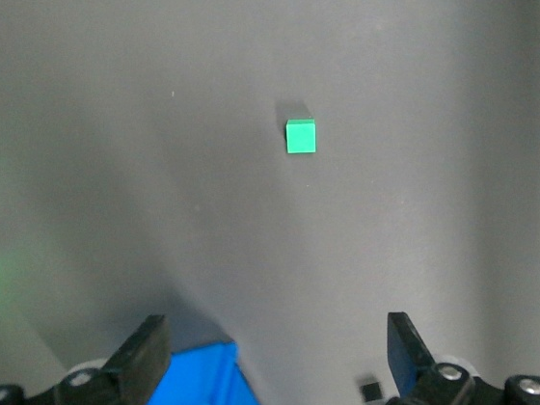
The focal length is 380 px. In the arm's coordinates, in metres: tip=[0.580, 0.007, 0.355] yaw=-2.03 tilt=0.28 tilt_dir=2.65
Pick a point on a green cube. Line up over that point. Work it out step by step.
Green cube: at (301, 129)
Spot straight below the gripper: (296, 151)
Gap right in the picture: about 0.006 m
Gap up in the picture: about 0.029 m
Picture right, in the arm's axes = (cos(yaw), sin(yaw)) = (cos(-2.03), sin(-2.03)) = (-0.443, -0.896)
Picture up, in the arm's axes = (-sin(yaw), cos(yaw)) = (0.896, -0.443)
Move = gap right * picture right + gap up * picture up = 0.006 * (-0.443, -0.896) + 0.029 * (0.896, -0.443) = (0.023, -0.018) m
Target = tip + move = (0.580, 0.007) + (0.023, -0.018) = (0.603, -0.011) m
Distance to move = sqrt(0.023^2 + (-0.018)^2) = 0.029 m
Lined up before the move (within 0.02 m)? 0.029 >= 0.02, so no
